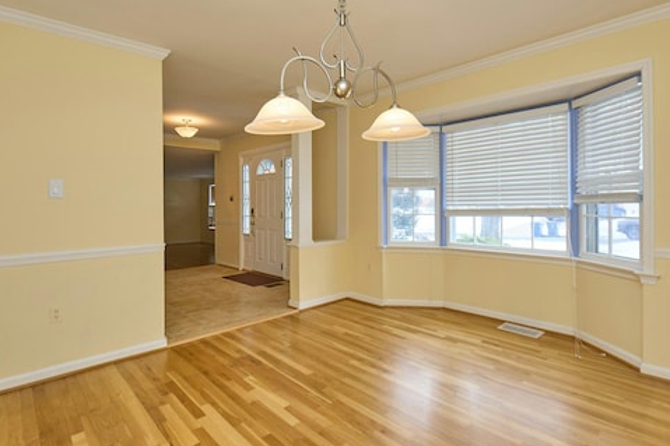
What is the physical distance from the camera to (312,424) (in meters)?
2.11

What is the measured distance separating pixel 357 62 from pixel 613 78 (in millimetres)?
2155

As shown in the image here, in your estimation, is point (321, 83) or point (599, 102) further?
point (321, 83)

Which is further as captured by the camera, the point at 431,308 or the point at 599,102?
the point at 431,308

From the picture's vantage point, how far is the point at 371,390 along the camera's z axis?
246 cm

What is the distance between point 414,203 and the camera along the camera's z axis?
4382 mm

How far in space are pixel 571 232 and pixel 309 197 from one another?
2.78 meters

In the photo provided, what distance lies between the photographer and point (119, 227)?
3045mm

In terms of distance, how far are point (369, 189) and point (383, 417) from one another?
2753 millimetres

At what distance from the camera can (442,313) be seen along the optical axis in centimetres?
406

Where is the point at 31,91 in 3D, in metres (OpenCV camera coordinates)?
(-2.18, -0.95, 2.63)

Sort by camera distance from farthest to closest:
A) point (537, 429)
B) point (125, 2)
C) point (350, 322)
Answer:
point (350, 322) → point (125, 2) → point (537, 429)

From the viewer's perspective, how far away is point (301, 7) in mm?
2444

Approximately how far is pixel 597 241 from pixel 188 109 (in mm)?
5217

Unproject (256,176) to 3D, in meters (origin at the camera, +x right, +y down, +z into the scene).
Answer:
(-1.44, -0.86, 6.68)

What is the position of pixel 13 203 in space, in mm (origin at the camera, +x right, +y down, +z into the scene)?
(-2259, -141, 2603)

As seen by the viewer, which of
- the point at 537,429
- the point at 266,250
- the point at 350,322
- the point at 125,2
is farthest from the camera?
the point at 266,250

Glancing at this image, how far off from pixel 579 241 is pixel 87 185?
4303 mm

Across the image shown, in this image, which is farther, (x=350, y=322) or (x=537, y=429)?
(x=350, y=322)

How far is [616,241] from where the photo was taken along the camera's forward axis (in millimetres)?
3011

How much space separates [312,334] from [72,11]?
3167 millimetres

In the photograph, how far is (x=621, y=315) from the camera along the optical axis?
2851 mm

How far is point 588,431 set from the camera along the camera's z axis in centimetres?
199
